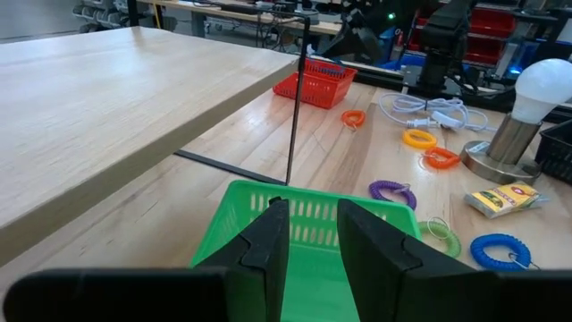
(1) What's the depth of the yellow printed packet in this frame?
a. 158 millimeters
b. 333 millimeters
c. 75 millimeters
Solution: b. 333 millimeters
(2) The green basket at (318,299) within 370 millimeters of the fingers' ends?
a. No
b. Yes
Solution: b. Yes
(3) Determine how far the end effector tips are from the blue coil.
a. 567 millimeters
b. 275 millimeters
c. 134 millimeters
Solution: b. 275 millimeters
